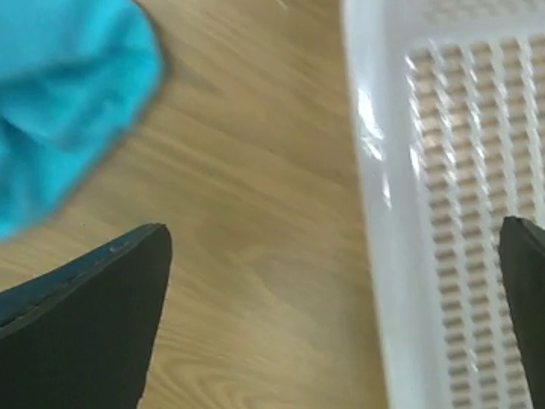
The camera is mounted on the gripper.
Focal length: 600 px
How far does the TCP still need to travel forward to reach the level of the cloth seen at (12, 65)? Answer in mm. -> About 91 mm
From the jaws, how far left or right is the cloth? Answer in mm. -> Left by 124 mm
